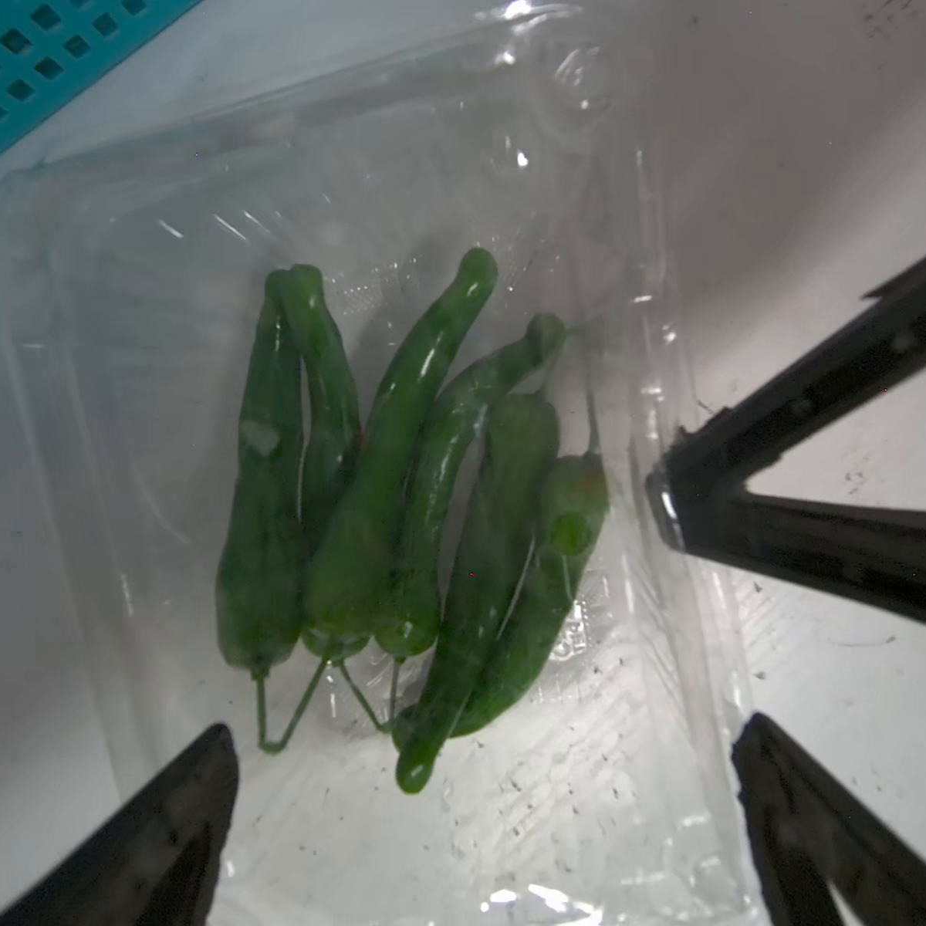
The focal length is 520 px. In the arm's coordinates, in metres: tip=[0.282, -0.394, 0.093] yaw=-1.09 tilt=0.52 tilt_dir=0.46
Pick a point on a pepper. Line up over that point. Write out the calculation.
Pepper: pixel (461, 647)
Spot straight below the gripper: (475, 668)
Gap right in the image ≈ -0.004 m
Gap up in the image ≈ 0.005 m
Image right, in the arm's axes = (cos(yaw), sin(yaw)) = (cos(-1.09), sin(-1.09)) = (0.462, -0.887)
Image up, in the arm's axes = (-sin(yaw), cos(yaw)) = (0.887, 0.462)
Move = gap right × image right + gap up × image up = -0.004 × (0.462, -0.887) + 0.005 × (0.887, 0.462) = (0.003, 0.006) m
Goal = tip + move = (0.282, -0.394) + (0.003, 0.006) = (0.285, -0.388) m
Length of the move = √(0.003² + 0.006²) = 0.007 m
Lined up to begin with (within 0.02 m)? 0.007 < 0.02, so yes
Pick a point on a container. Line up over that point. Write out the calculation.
Container: pixel (245, 201)
Spot straight below the gripper: (475, 668)
Gap right in the image ≈ -0.075 m
Gap up in the image ≈ 0.133 m
Image right, in the arm's axes = (cos(yaw), sin(yaw)) = (cos(-1.09), sin(-1.09)) = (0.462, -0.887)
Image up, in the arm's axes = (-sin(yaw), cos(yaw)) = (0.887, 0.462)
Move = gap right × image right + gap up × image up = -0.075 × (0.462, -0.887) + 0.133 × (0.887, 0.462) = (0.083, 0.128) m
Goal = tip + move = (0.282, -0.394) + (0.083, 0.128) = (0.365, -0.266) m
Length of the move = √(0.083² + 0.128²) = 0.153 m
Lined up to begin with (within 0.02 m)? 0.153 ≥ 0.02, so no
